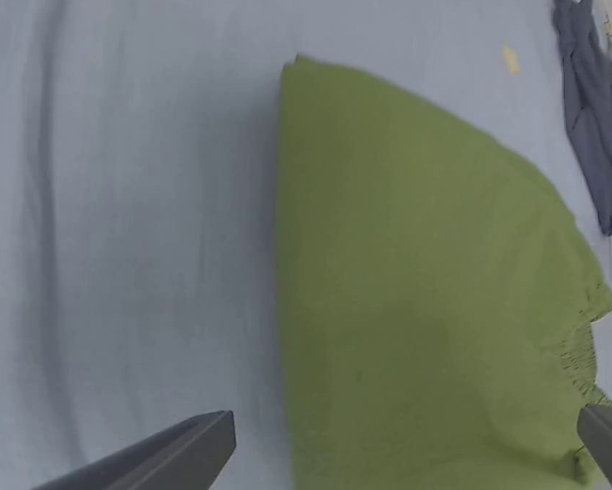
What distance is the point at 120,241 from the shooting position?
117 millimetres

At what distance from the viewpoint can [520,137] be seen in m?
0.287

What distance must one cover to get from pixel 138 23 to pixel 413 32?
165mm

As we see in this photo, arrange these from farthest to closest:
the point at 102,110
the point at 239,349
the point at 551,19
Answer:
1. the point at 551,19
2. the point at 239,349
3. the point at 102,110

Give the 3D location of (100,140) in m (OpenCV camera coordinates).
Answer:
(-0.067, -0.032, 0.115)

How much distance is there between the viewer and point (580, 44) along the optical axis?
40.3 centimetres

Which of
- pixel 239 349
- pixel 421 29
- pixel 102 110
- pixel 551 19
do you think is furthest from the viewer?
pixel 551 19

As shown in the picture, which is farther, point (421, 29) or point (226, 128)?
point (421, 29)

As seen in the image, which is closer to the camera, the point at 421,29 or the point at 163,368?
the point at 163,368

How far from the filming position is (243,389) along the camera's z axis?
135mm

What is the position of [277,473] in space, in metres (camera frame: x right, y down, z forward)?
(-0.015, 0.089, 0.137)

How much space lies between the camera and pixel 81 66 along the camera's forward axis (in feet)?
0.365

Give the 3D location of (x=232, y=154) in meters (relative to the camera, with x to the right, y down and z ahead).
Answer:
(-0.028, -0.033, 0.141)

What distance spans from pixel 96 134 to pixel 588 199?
0.525 m

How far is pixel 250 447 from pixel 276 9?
0.595 feet

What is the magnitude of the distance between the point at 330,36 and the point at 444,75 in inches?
3.87

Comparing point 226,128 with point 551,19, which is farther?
point 551,19

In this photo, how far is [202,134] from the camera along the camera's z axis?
0.443 ft

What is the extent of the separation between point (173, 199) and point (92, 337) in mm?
51

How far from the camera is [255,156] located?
0.481ft

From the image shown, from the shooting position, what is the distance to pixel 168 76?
0.128 m

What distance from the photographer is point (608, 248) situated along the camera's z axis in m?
0.444

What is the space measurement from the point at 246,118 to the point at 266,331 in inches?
3.21
